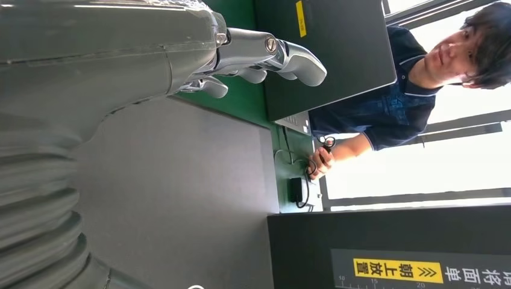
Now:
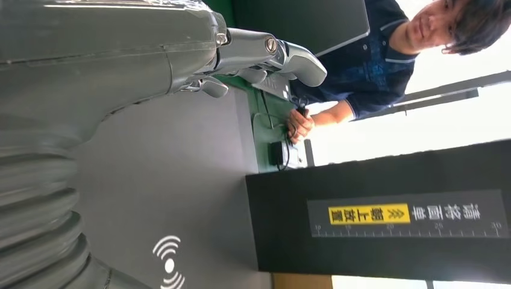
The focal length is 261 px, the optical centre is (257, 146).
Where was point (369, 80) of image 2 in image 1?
[388, 114]
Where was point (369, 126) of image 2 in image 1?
[387, 157]
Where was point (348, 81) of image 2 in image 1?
[366, 114]
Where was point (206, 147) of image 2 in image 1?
[232, 190]
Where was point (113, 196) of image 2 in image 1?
[144, 247]
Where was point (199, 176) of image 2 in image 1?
[223, 220]
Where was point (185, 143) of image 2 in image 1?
[212, 187]
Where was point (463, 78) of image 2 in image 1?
[484, 111]
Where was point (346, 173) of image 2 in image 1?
[373, 223]
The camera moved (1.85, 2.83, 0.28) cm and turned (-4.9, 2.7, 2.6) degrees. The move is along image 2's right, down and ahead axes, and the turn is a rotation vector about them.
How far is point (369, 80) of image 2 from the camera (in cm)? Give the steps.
Same point in image 1: (388, 114)
Lens distortion: small
With the camera's turn undone = (388, 114) rotated by (4.9, -2.7, -2.6) degrees = (373, 86)
Disparity in y = 86 − 80 = 6 px, too small to triangulate
Estimated depth ≈ 108.9 cm
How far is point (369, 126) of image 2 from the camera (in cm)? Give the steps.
Same point in image 1: (387, 157)
Lens distortion: small
With the camera's turn undone = (387, 157) rotated by (4.9, -2.7, -2.6) degrees = (372, 129)
Disparity in x = 372 − 369 = 3 px, too small to triangulate
Estimated depth ≈ 283.5 cm
